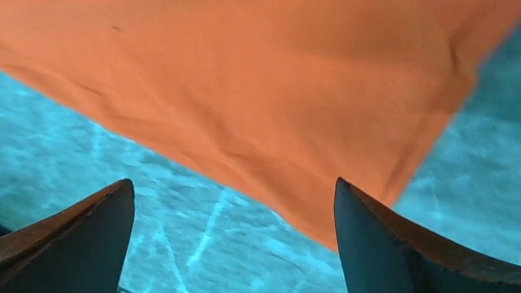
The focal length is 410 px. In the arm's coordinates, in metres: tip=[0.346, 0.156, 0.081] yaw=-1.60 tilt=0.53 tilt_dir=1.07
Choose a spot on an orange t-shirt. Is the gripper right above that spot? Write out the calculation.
Orange t-shirt: at (287, 42)
Where the gripper would land: (302, 101)
Error right in the image ~ -0.009 m
Error up in the image ~ 0.029 m
Image right, in the arm's axes = (cos(yaw), sin(yaw)) = (cos(-1.60), sin(-1.60)) = (-0.029, -1.000)
Image up, in the arm's axes = (-sin(yaw), cos(yaw)) = (1.000, -0.029)
Move = error right * image right + error up * image up = -0.009 * (-0.029, -1.000) + 0.029 * (1.000, -0.029) = (0.029, 0.008) m
New position = tip + move = (0.346, 0.156) + (0.029, 0.008) = (0.375, 0.164) m
Length of the move = sqrt(0.029**2 + 0.008**2) = 0.030 m
Lined up (within 0.02 m)? 0.030 >= 0.02, so no
